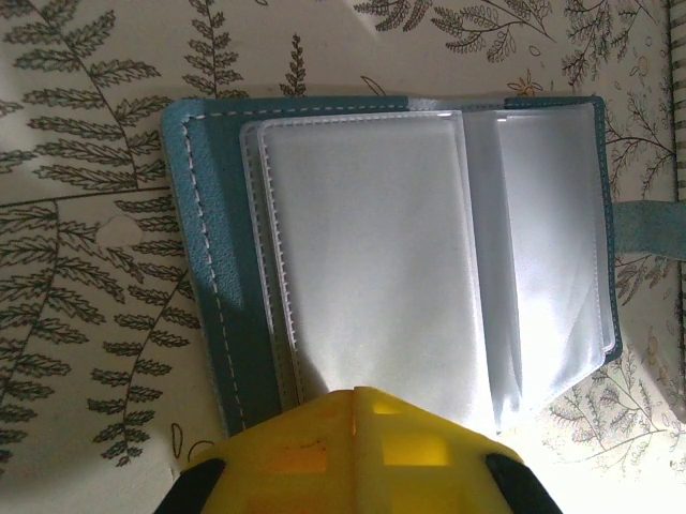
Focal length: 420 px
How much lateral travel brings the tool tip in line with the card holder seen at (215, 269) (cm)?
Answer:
left by 2.7cm
